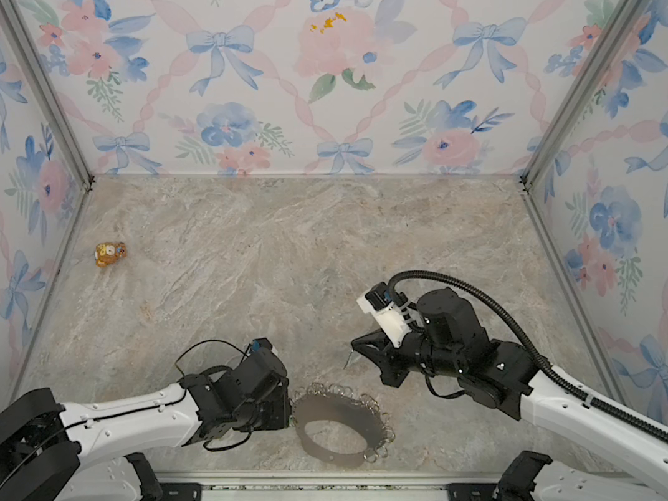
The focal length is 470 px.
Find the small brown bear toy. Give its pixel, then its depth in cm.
(105, 253), 103.7 cm
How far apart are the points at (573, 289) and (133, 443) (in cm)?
101.8
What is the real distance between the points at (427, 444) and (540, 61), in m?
0.828
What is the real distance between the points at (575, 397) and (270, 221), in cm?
74.8
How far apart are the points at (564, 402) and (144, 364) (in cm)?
71.3
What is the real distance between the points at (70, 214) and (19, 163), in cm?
25.8
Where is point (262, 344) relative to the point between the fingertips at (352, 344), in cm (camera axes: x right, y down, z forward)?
-15.3, 0.6, 2.7
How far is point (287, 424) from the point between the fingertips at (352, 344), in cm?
16.6
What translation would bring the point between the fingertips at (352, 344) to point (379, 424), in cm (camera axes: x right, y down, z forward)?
5.7, 15.8, 5.6
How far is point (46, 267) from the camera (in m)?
1.089
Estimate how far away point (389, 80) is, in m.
1.056
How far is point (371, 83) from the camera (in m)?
1.064
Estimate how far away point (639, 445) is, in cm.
46.7
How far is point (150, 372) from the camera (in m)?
0.906
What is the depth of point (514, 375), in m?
0.565
